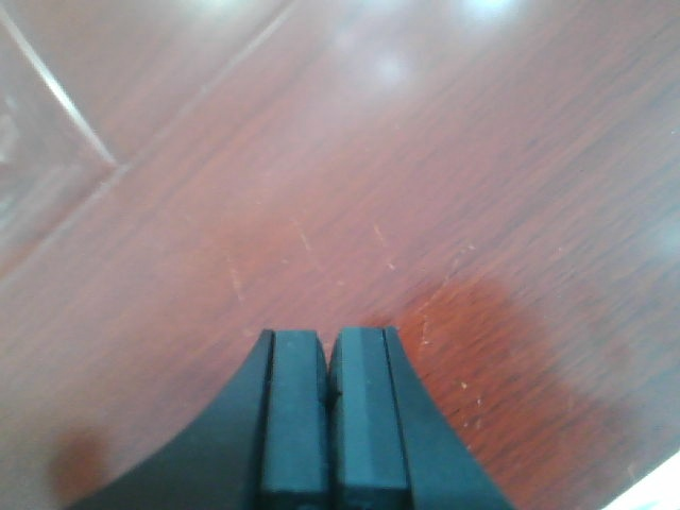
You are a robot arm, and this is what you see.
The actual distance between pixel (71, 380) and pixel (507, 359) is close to 17 cm.
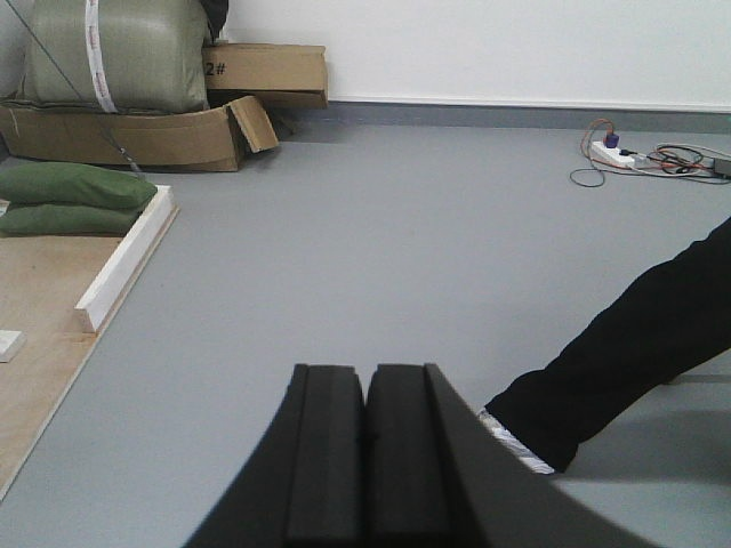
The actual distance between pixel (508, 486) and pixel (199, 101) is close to 218 cm.
